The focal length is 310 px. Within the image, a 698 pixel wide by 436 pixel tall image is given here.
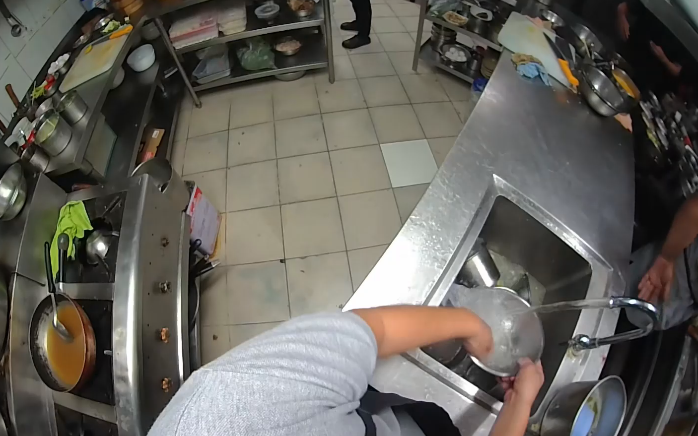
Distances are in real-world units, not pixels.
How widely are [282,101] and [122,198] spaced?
1.344 metres

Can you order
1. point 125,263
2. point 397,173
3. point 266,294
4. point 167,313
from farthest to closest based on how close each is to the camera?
point 397,173 → point 266,294 → point 167,313 → point 125,263

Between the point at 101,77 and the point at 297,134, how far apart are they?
1.167m

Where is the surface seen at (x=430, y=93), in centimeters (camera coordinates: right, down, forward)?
(58.5, -85.0, 195.2)

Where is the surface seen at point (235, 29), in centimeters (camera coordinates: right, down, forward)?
(-63.0, -110.9, 145.3)

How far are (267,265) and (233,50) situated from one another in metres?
1.478

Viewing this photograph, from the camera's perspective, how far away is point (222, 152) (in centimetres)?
173.7

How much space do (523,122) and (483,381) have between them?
0.714 metres

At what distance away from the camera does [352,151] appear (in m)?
1.739

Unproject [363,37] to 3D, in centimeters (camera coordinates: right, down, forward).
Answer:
(15.9, -141.3, 211.0)

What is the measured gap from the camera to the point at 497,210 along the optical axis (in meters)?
0.829

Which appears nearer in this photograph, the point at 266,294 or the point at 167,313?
the point at 167,313

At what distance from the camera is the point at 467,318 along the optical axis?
47.6 cm

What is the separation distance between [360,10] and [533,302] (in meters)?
2.256

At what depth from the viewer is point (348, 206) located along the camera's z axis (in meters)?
1.600

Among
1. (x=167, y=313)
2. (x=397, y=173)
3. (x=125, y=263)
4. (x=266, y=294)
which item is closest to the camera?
(x=125, y=263)

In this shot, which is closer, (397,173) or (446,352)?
(446,352)

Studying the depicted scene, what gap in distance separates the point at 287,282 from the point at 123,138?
1.110 meters

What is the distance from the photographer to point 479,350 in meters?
0.502

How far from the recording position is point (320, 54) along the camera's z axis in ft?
6.004

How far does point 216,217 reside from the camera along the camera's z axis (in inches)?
58.42

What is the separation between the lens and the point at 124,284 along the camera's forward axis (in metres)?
0.659

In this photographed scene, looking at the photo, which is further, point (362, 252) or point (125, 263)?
point (362, 252)
